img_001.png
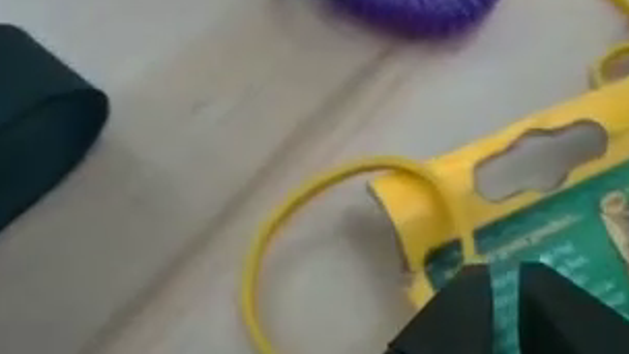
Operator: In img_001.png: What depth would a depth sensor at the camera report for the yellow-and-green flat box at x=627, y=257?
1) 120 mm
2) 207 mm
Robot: 1
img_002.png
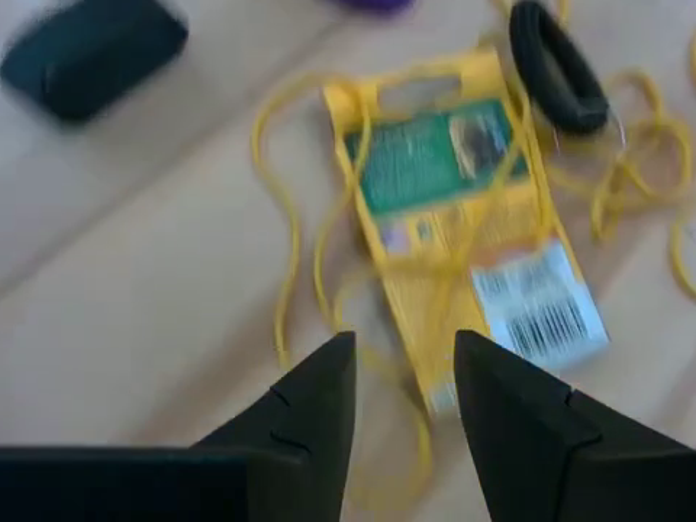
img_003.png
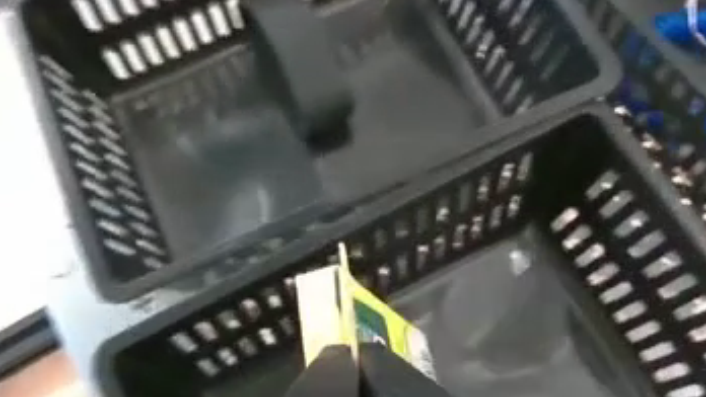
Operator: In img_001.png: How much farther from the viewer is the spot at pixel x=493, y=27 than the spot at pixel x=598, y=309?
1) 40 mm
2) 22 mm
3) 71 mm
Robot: 3
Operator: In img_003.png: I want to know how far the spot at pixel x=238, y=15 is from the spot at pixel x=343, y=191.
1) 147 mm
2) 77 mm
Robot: 2
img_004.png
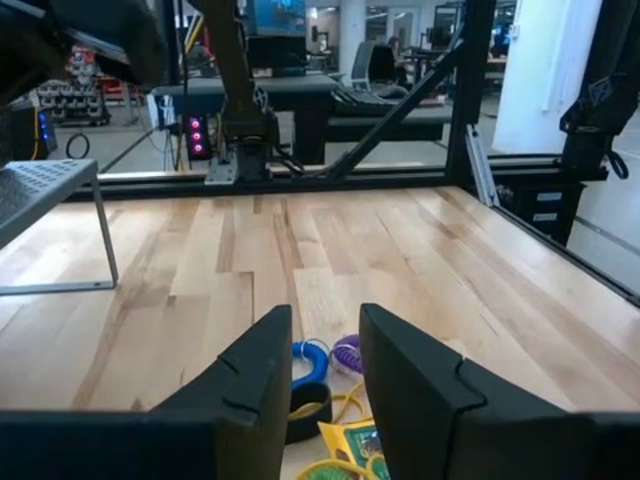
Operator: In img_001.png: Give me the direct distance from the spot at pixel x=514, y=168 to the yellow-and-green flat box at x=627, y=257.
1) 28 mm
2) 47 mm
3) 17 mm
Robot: 1
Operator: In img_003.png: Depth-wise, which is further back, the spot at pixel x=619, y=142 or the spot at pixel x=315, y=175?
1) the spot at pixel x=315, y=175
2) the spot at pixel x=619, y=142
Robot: 1
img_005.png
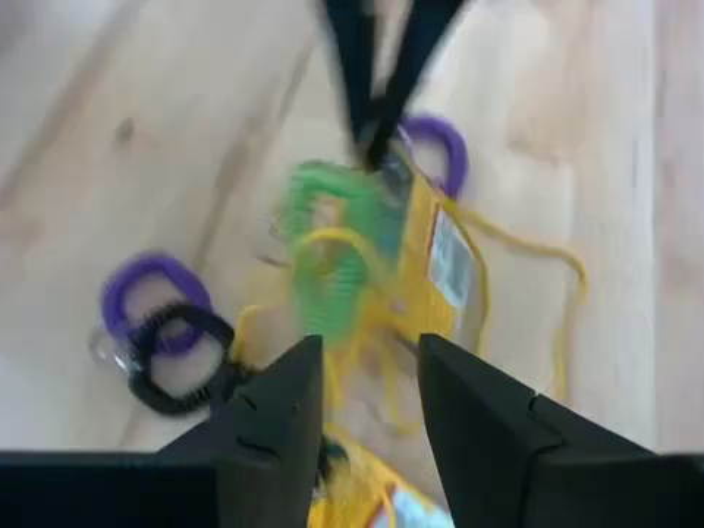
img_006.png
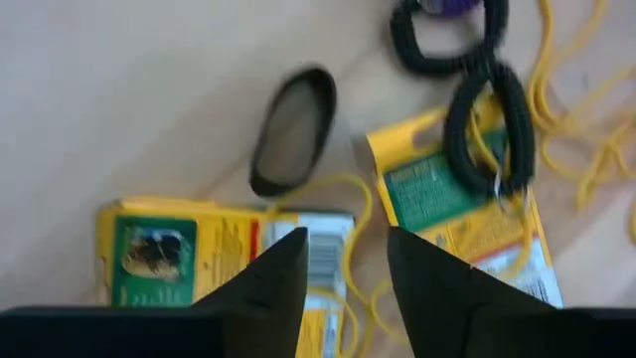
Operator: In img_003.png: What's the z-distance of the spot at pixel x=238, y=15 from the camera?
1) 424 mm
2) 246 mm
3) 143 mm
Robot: 2
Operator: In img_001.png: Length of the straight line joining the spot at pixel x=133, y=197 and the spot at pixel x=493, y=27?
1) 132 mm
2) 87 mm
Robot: 2
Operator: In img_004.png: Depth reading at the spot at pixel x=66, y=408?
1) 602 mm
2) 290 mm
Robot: 2
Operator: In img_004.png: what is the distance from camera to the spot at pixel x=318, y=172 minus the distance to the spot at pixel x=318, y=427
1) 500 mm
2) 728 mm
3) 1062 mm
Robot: 1
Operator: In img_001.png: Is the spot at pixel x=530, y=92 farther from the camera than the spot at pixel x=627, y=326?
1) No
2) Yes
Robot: 2
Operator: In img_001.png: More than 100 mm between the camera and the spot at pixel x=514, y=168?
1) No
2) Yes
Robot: 2
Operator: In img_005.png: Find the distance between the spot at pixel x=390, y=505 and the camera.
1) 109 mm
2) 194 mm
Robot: 2
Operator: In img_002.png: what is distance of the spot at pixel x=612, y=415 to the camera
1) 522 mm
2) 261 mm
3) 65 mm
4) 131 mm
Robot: 3
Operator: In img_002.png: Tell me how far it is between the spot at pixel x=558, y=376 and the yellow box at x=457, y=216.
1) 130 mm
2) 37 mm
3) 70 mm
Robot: 3
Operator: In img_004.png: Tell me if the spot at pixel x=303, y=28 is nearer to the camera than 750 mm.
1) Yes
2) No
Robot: 2
